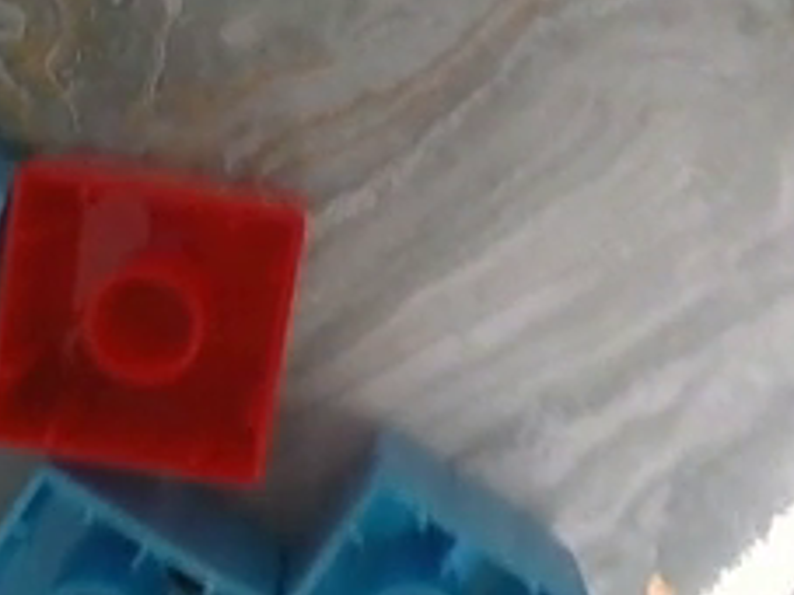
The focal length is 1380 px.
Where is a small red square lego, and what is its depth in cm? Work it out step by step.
Position in the image: (145, 323)
Edges: (117, 466), (165, 169)
Size in pixels = √((165 − 117)² + (466 − 169)²) = 301 px
Real size ≈ 3.4 cm
Depth = focal length × real size ÷ size in pixels = 1380 × 3.4 ÷ 301 = 15.6 cm
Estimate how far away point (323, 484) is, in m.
0.181
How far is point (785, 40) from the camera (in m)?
0.178
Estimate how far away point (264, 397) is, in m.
0.154
